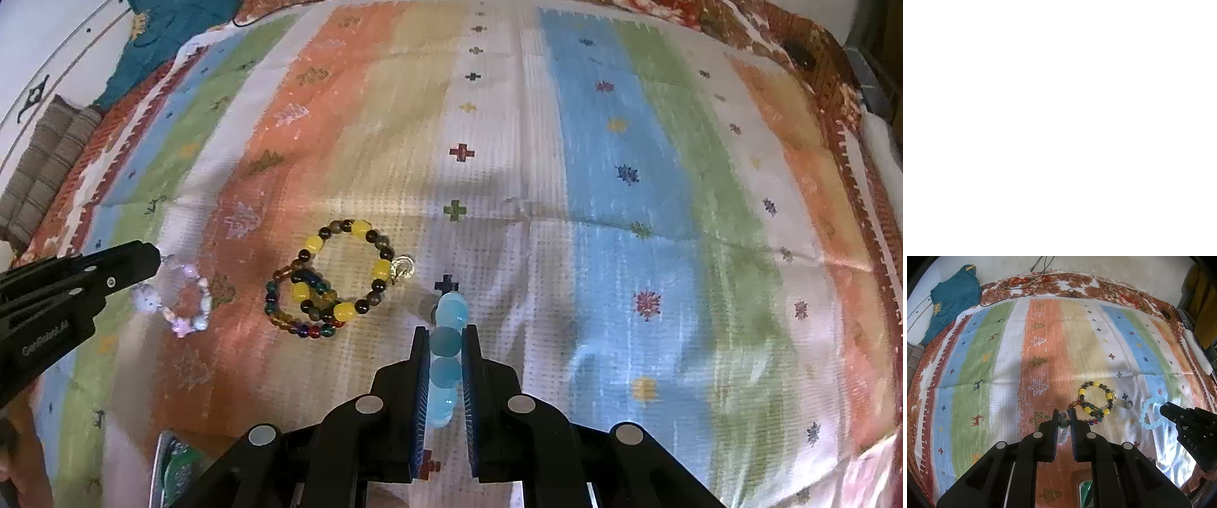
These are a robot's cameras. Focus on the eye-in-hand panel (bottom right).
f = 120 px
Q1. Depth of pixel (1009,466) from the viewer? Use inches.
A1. 2.1 in

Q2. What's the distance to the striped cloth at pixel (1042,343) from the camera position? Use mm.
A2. 296 mm

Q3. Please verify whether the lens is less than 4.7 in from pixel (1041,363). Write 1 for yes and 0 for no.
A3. 0

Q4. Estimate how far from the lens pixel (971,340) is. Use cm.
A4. 28.5 cm

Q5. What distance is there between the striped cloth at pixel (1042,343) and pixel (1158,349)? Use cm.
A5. 45.5 cm

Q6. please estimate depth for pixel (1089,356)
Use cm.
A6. 28.9 cm

